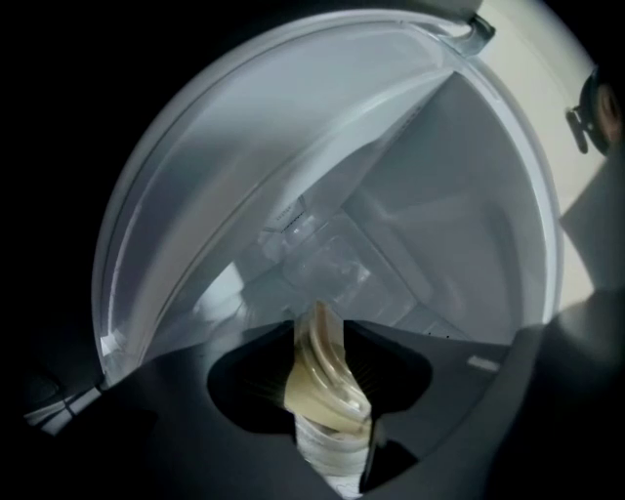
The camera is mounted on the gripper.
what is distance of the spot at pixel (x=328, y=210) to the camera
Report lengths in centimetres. 22.9 centimeters.
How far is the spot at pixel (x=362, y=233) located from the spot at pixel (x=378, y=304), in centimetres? 15.9 centimeters.
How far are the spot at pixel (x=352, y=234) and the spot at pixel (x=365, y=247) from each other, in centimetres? 3.9 centimeters.
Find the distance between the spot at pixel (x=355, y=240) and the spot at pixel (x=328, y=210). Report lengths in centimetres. 9.9 centimeters.
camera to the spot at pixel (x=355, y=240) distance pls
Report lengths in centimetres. 29.2 centimeters.
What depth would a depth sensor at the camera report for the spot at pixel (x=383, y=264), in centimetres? 29.3 centimeters.
